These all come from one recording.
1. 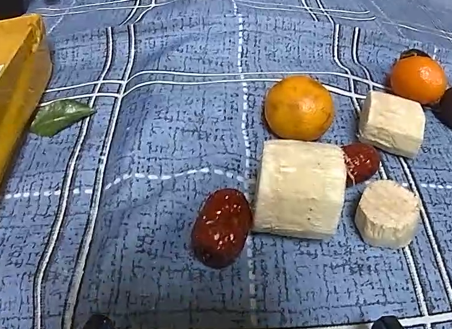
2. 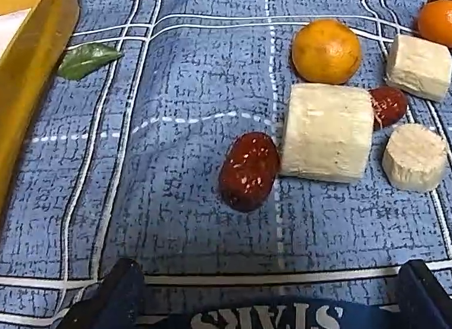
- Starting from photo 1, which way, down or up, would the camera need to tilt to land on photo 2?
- down
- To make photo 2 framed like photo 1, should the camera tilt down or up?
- up
